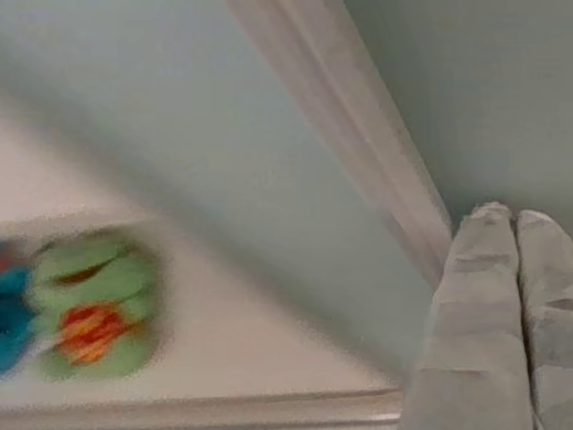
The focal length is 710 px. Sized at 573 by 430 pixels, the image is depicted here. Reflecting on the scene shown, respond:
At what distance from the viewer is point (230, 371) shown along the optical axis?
2.729ft

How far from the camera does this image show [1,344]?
0.899m

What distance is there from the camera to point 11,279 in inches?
37.21

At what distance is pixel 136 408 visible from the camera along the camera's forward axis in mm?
863

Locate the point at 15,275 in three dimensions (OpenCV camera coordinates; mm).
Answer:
(-322, 76, 951)

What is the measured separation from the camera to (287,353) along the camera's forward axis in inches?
31.98

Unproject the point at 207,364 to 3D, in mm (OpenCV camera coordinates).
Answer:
(-87, 173, 845)

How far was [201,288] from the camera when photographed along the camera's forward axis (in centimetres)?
88.6

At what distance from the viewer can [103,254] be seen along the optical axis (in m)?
0.870

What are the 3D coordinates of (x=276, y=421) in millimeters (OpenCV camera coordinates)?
(-10, 230, 795)

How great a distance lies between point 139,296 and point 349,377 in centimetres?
26.8

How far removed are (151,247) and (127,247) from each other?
32mm

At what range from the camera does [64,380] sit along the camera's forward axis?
35.87 inches

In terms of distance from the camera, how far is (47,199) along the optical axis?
0.380 meters
